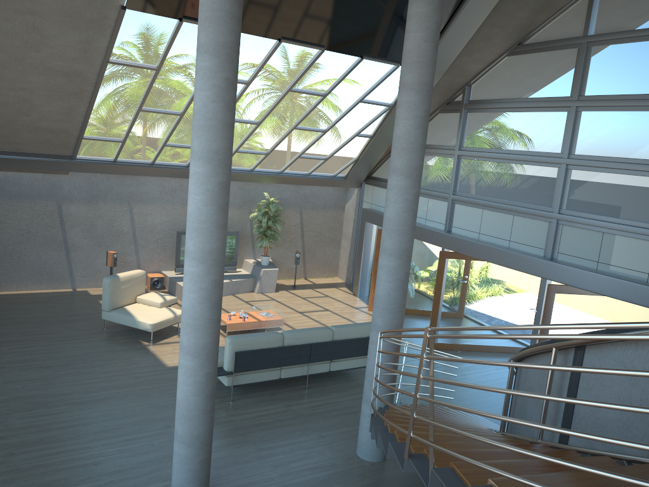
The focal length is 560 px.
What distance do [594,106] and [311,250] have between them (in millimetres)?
8877

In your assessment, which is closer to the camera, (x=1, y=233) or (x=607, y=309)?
(x=607, y=309)

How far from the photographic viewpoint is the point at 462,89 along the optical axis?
1097 cm

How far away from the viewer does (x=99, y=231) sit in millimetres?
12797

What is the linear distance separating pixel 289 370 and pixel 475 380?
3375 millimetres

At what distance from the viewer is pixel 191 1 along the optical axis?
24.3 ft

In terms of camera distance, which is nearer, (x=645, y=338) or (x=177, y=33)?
(x=645, y=338)

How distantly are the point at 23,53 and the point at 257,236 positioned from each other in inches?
306

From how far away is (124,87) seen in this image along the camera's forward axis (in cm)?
906

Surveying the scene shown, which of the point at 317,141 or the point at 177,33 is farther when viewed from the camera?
the point at 317,141

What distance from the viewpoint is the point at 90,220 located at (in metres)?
12.7

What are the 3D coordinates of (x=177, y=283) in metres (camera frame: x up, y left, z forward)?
(-0.90, 3.36, 12.82)

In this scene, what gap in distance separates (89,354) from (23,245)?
4.24 m

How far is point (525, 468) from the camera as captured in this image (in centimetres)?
294

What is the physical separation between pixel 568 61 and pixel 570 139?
1253 millimetres

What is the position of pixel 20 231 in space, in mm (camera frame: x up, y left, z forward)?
(263, 6468, 11963)

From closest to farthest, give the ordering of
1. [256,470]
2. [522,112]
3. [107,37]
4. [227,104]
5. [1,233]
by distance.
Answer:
[227,104], [256,470], [107,37], [522,112], [1,233]

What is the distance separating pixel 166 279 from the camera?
1344 centimetres

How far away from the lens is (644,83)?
792 cm

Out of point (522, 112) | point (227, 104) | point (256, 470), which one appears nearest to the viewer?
point (227, 104)

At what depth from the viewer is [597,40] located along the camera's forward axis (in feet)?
27.7

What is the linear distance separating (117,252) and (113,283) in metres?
3.13

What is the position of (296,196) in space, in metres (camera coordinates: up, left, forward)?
(1.27, 0.75, 15.27)
